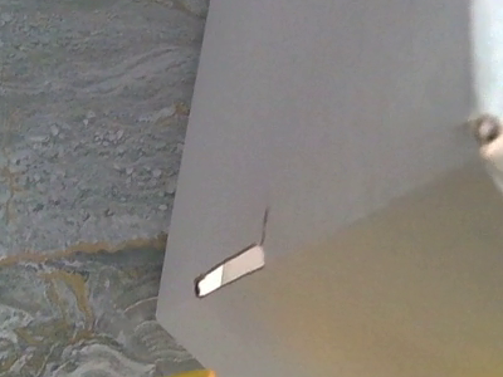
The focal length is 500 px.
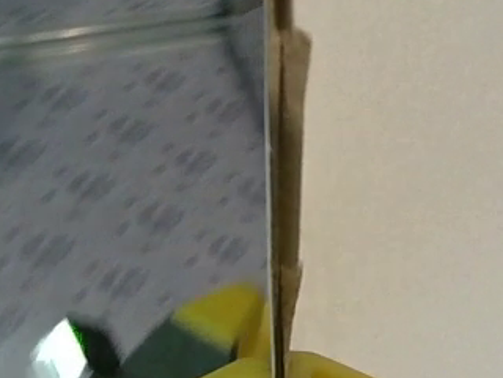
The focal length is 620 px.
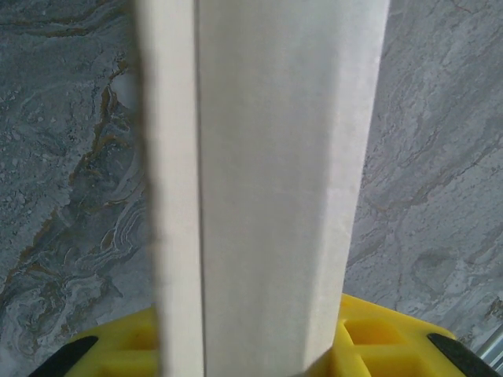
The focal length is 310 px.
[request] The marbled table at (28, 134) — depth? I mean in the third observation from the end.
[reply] 18 centimetres
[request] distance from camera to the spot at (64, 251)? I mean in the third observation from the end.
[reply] 17 centimetres
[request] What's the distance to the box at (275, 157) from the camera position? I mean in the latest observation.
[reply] 5 centimetres
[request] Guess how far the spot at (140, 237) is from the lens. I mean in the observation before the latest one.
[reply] 70 centimetres
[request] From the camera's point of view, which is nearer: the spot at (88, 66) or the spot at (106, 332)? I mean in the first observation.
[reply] the spot at (106, 332)
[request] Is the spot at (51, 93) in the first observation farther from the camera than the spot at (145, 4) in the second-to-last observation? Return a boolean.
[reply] false
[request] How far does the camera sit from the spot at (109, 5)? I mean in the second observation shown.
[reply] 73 centimetres
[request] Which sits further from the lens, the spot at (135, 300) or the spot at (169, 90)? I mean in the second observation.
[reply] the spot at (169, 90)
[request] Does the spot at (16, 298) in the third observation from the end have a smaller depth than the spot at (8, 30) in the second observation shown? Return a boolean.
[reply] true
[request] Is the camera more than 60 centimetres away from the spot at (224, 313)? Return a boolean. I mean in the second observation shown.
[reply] false
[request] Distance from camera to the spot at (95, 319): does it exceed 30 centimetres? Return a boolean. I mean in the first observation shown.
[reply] false
